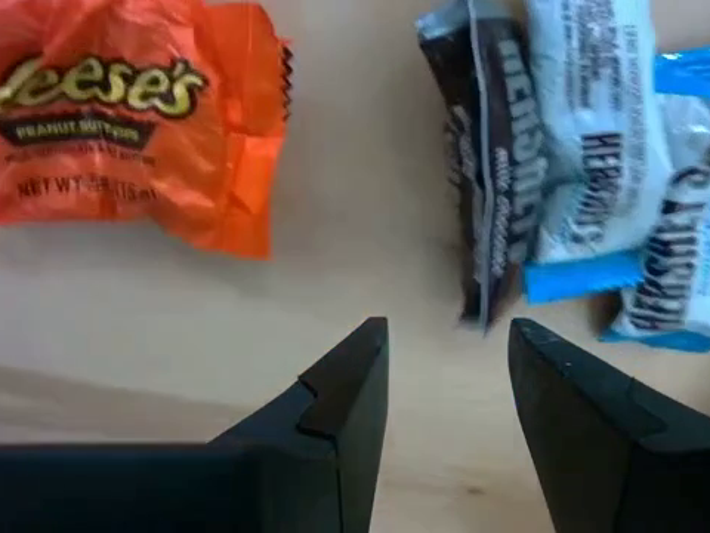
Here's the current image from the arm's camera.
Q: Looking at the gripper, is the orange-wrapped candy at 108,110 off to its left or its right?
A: left
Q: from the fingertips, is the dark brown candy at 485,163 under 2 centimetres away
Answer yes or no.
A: no
